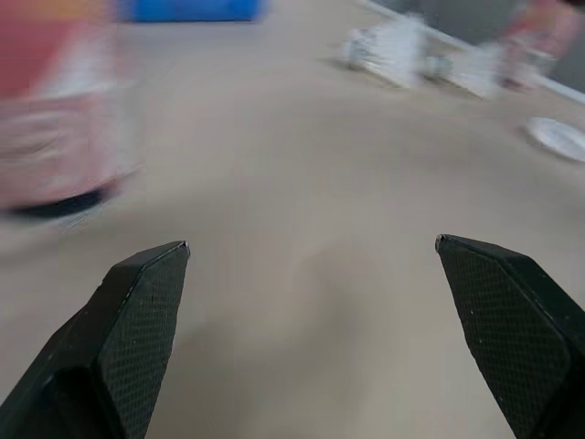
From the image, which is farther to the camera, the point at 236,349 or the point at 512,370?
the point at 236,349

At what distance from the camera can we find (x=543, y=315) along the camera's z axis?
62 mm

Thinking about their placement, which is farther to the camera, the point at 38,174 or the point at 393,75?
the point at 393,75

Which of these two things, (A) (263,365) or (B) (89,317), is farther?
(A) (263,365)

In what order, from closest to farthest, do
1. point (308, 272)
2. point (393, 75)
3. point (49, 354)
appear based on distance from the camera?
point (49, 354)
point (308, 272)
point (393, 75)

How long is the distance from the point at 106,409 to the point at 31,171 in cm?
12.7

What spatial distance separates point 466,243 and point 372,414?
0.067m

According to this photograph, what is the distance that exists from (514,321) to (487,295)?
10 mm

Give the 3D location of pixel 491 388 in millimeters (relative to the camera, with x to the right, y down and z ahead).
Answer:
(43, 37, 78)

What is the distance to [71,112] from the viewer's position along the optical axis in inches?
5.71

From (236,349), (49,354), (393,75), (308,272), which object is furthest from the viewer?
(393,75)

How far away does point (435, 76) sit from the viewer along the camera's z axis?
0.442 m

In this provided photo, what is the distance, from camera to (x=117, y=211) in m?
0.162

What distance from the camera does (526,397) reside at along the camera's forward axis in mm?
66

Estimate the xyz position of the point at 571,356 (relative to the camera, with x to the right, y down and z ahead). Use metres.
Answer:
(0.044, 0.022, 0.057)

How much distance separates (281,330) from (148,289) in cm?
7.1

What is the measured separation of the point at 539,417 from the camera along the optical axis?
0.063 meters

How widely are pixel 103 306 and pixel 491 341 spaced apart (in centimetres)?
7.9

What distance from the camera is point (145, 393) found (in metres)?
0.070

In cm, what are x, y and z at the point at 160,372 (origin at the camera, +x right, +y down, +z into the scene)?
(-2.9, 3.3, 7.7)

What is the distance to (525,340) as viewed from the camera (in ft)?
0.217

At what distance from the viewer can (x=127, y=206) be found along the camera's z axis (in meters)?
0.166

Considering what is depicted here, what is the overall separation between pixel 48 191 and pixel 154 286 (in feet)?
0.362
